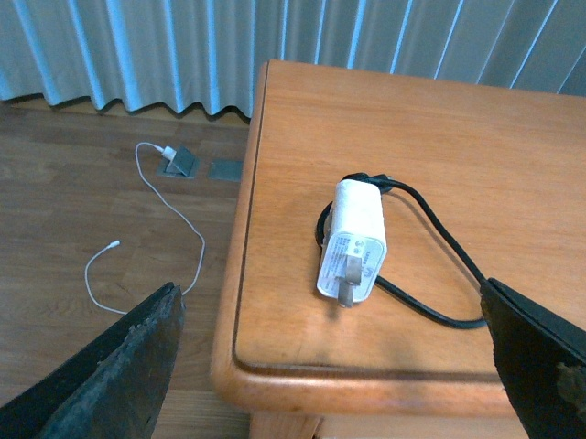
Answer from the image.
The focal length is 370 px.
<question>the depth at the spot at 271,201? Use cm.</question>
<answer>Roughly 24.3 centimeters from the viewpoint.</answer>
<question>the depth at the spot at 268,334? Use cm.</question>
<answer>Roughly 16.5 centimeters from the viewpoint.</answer>
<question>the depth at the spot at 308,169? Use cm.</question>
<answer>Roughly 28.1 centimeters from the viewpoint.</answer>
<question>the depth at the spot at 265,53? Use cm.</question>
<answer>Roughly 137.5 centimeters from the viewpoint.</answer>
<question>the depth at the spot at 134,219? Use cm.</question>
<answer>Roughly 99.3 centimeters from the viewpoint.</answer>
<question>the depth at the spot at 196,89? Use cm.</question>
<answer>Roughly 146.9 centimeters from the viewpoint.</answer>
